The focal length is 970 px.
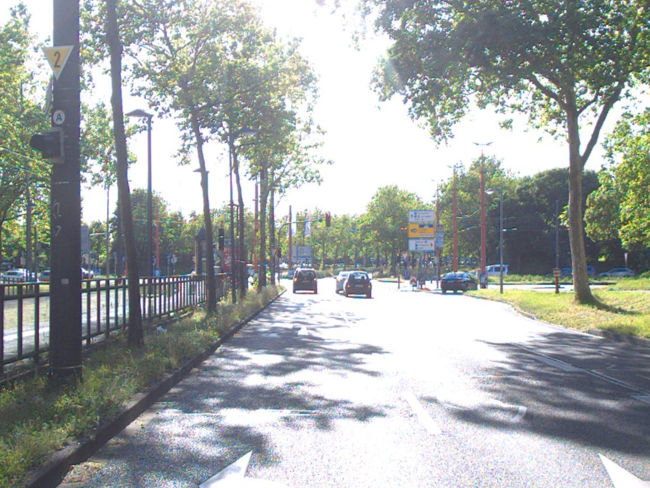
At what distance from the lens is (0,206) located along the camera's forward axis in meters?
79.8

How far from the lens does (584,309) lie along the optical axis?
32.4m

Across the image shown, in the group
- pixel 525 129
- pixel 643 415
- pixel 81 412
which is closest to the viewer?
pixel 81 412

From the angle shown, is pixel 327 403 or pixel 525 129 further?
pixel 525 129

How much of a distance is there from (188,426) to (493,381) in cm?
555

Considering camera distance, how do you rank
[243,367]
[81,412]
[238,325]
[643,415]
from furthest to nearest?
[238,325] > [243,367] > [643,415] > [81,412]

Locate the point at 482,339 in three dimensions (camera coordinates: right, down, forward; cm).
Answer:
(371, 213, 2260)

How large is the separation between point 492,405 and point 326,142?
141 ft

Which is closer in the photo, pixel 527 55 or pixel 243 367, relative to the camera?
pixel 243 367

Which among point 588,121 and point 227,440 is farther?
point 588,121

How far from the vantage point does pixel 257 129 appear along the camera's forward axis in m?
37.1

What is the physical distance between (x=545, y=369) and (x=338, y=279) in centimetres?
5102

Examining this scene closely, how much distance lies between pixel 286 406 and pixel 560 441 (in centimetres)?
336

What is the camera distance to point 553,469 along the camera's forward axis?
300 inches

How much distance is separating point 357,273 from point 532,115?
853 inches

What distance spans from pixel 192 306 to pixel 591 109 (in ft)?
56.7

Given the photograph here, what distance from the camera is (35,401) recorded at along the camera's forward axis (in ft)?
31.8

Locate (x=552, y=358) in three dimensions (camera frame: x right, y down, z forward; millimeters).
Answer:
(4120, 1984, 17399)

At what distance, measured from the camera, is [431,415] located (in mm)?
10341

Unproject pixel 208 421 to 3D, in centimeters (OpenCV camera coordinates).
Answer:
(-118, 173, 981)

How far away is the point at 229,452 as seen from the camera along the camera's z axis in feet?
27.1

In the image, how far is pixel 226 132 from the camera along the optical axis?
1499 inches

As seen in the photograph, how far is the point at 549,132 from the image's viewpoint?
41706mm
